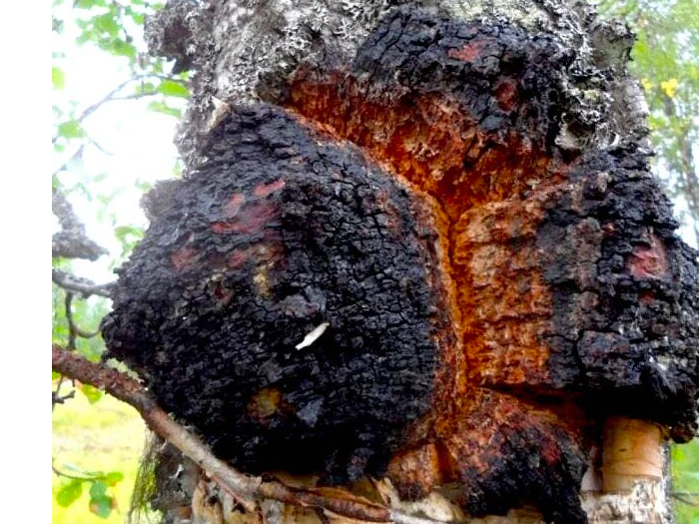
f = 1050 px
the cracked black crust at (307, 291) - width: 8.3 inches
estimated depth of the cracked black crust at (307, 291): 25.6 inches
